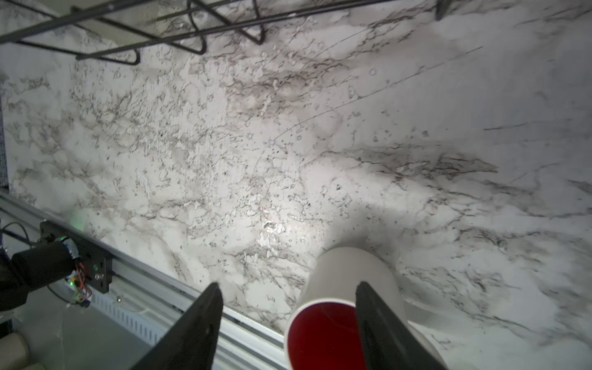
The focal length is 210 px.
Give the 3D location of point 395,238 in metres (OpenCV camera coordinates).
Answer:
(0.098, 0.052, 0.188)

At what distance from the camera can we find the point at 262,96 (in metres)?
0.218

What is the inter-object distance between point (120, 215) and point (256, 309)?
0.841 feet

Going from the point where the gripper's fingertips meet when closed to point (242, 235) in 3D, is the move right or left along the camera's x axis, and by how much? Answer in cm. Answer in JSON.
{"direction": "left", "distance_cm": 5.2}

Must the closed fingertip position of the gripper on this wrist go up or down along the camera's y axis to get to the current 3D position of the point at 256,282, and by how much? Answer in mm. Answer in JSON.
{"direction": "down", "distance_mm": 68}

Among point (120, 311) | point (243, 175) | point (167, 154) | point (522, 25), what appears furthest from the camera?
point (120, 311)

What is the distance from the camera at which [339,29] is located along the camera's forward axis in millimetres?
185

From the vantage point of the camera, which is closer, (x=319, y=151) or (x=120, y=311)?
(x=319, y=151)

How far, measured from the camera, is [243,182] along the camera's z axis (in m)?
0.239

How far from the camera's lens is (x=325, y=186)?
206 mm

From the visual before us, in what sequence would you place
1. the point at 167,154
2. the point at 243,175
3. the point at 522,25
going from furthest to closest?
the point at 167,154, the point at 243,175, the point at 522,25

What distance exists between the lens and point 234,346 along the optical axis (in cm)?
27.2

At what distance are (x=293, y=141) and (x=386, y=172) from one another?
0.302 ft

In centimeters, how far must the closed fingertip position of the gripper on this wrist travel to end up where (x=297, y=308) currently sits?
5.7

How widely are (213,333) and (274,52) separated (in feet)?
0.712

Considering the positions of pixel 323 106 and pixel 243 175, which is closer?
pixel 323 106

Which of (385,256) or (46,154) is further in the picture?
(46,154)

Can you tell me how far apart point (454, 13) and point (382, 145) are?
10.2cm

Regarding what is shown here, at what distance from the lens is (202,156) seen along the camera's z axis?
256mm

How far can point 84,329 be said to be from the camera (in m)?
0.400

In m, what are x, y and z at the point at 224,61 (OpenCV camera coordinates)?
(-0.069, -0.120, 0.230)

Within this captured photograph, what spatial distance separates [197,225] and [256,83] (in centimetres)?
18.1

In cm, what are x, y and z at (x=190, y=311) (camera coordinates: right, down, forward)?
(-3.5, 4.6, 7.5)

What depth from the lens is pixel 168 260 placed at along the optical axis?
298 mm

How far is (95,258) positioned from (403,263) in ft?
1.506

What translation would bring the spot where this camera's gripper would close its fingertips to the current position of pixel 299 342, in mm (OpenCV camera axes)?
(11, 68, 64)

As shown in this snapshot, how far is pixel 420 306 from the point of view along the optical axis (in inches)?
7.34
